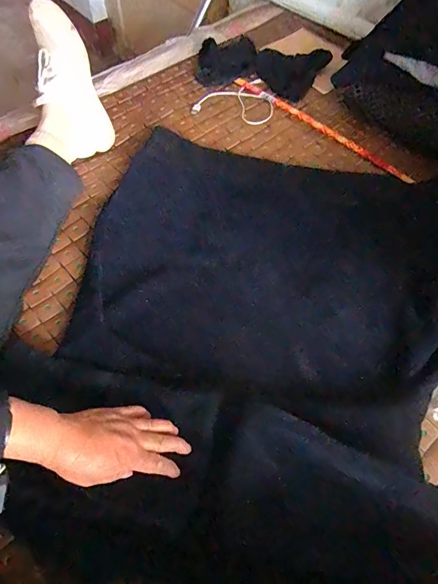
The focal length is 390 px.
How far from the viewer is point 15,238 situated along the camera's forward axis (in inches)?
20.37

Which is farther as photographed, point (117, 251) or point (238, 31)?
point (238, 31)

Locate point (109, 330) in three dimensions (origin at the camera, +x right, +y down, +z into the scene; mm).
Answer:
(-155, 54, 553)

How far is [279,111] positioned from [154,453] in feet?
2.313

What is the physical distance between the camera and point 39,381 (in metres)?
0.502

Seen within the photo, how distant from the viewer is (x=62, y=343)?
1.765 ft

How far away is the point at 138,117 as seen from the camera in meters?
0.818

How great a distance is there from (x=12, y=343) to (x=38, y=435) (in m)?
0.187

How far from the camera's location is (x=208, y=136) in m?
0.787

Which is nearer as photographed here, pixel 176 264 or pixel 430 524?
pixel 430 524

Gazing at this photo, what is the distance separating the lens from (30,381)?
499mm

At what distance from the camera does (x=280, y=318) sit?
1.822 ft

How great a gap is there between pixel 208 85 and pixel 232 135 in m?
0.171

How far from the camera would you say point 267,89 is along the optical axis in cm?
85.7

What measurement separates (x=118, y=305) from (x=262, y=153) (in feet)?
1.378

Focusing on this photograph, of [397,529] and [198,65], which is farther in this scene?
[198,65]

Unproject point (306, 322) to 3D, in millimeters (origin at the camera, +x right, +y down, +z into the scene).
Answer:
(124, 44, 559)

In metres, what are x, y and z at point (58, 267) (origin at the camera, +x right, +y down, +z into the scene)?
(-0.255, -0.039, 0.620)

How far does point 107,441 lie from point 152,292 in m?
0.240

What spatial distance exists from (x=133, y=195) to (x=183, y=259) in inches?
5.95

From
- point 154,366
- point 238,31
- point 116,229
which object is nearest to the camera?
point 154,366

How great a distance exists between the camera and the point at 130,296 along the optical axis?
1.905 ft

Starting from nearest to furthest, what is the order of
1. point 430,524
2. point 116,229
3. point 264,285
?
point 430,524
point 264,285
point 116,229
